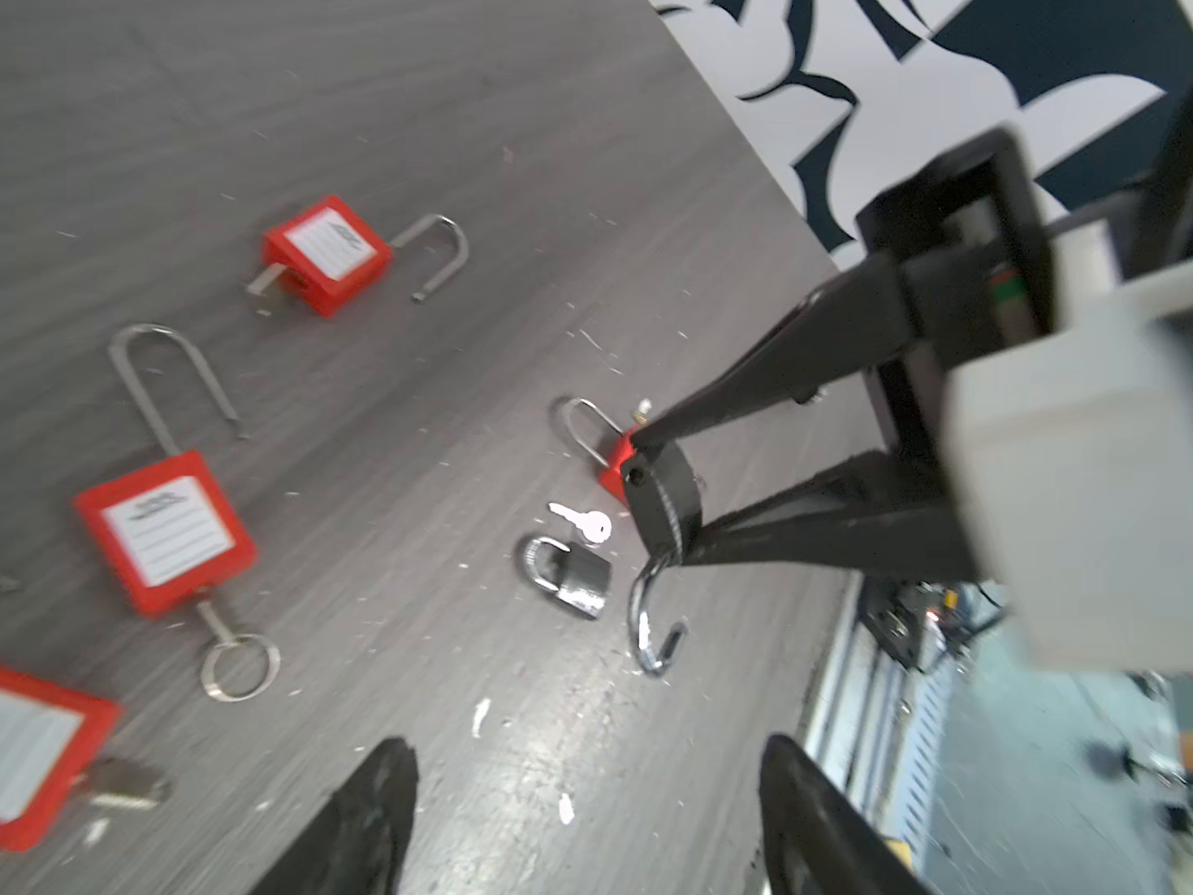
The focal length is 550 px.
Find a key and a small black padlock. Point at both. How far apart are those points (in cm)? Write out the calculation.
Key: at (590, 521), depth ~ 32.2 cm
Small black padlock: at (580, 585), depth ~ 29.2 cm
Offset in the image plane ~ 3.0 cm
Depth offset = 32.2 - 29.2 = 3.0 cm
Total distance = sqrt(offset in the image plane**2 + depth offset**2) = sqrt(3.0**2 + 3.0**2) = 4.2 cm
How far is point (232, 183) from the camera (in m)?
0.270
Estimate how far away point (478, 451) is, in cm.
29.7
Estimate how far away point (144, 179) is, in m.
0.248
